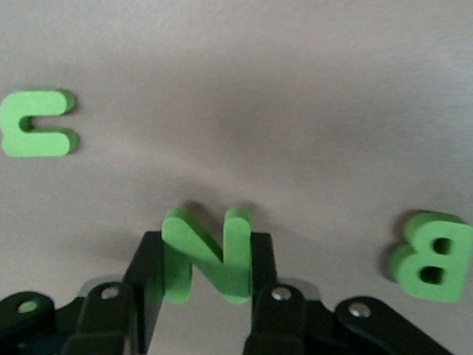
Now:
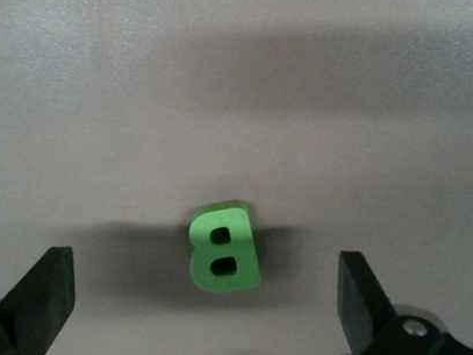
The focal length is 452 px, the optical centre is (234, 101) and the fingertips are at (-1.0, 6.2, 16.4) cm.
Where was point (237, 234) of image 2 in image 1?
[459, 250]
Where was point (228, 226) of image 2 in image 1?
[453, 239]
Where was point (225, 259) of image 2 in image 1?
[435, 268]
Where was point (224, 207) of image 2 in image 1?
[453, 220]
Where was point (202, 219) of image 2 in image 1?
[432, 225]
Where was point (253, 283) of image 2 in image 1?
[450, 299]
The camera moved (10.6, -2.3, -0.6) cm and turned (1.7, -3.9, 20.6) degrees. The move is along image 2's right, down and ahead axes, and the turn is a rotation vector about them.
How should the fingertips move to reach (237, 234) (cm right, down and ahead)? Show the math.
In image 1: (459, 250)
Lens distortion: small
Without the rotation = (459, 250) rotated by (-1.7, 3.9, -20.6) degrees = (543, 172)
Shift in x = 543 - 237 = 306 px
Pixels from centre = 543 - 234 = 309 px
Depth = (focal length · move right - pixels from centre · move ahead) / shift = (452 · 10.6 - 309 · (-0.6)) / 306 = (4791.2 - (-185.4)) / 306 = 4976.6 / 306 = 16.3 cm
Right of the camera = (x - centre x) · depth / focal length = (237 - 234) · 16.3 / 452 = 0.1 cm
Down from the camera = (y - centre y) · depth / focal length = (234 - 101) · 16.3 / 452 = 4.8 cm
From the fingertips = (right, down, depth) - fingertips = (0.1, 4.8, 16.3) - (-1.0, 6.2, 16.4) = (1.1, -1.4, -0.1) cm
Would the fingertips close on that exact spot? maybe
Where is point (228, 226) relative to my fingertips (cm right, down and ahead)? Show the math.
In image 1: (453, 239)
Lens distortion: small
Without the rotation = (453, 239) rotated by (-1.7, 3.9, -20.6) degrees = (533, 163)
Shift in x = 533 - 228 = 305 px
Pixels from centre = 533 - 234 = 299 px
Depth = (focal length · move right - pixels from centre · move ahead) / shift = (452 · 10.6 - 299 · (-0.6)) / 305 = (4791.2 - (-179.4)) / 305 = 4970.6 / 305 = 16.3 cm
Right of the camera = (x - centre x) · depth / focal length = (228 - 234) · 16.3 / 452 = -0.2 cm
Down from the camera = (y - centre y) · depth / focal length = (226 - 101) · 16.3 / 452 = 4.5 cm
From the fingertips = (right, down, depth) - fingertips = (-0.2, 4.5, 16.3) - (-1.0, 6.2, 16.4) = (0.8, -1.7, -0.1) cm
Would the fingertips close on that exact spot? maybe
